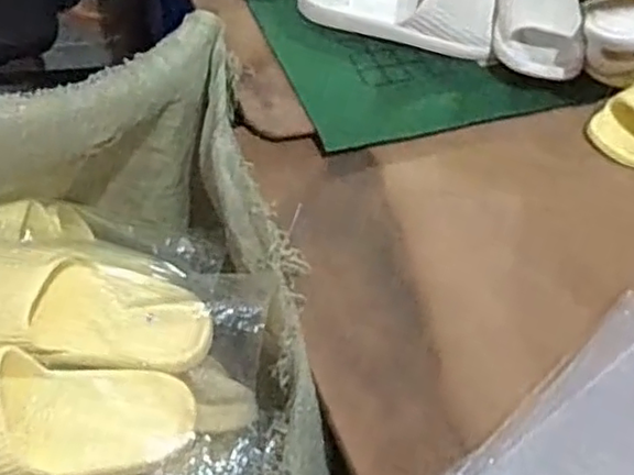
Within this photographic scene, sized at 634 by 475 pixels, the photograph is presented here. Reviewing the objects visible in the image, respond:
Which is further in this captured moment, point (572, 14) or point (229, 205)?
point (572, 14)

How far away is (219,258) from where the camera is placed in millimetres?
714

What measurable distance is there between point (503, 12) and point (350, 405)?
19.78 inches

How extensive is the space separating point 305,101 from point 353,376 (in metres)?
0.312

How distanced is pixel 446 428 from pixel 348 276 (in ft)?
0.537

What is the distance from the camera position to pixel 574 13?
0.825 meters

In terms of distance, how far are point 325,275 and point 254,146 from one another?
167 mm

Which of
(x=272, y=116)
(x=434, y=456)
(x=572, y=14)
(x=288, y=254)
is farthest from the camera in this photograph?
(x=572, y=14)

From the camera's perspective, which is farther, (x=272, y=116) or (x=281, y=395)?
(x=272, y=116)

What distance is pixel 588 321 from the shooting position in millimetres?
630

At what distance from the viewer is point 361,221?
2.283 feet

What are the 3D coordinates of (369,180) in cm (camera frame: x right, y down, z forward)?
(5.3, -5.8, 72.4)

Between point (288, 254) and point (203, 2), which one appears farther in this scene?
point (203, 2)

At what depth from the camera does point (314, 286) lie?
0.646 meters

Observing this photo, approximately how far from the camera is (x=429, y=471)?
1.804 ft

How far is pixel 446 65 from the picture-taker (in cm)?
82.7

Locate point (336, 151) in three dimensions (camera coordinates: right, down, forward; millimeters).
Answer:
(20, -90, 735)

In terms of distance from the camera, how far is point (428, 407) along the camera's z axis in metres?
0.584

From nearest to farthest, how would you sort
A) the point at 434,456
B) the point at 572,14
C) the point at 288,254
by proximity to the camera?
the point at 434,456, the point at 288,254, the point at 572,14

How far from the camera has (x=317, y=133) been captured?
29.18 inches

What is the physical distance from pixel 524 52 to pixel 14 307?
23.76 inches

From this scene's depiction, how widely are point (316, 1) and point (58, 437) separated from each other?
570 mm

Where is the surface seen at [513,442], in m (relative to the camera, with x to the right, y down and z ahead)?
(0.153, 0.160, 0.555)
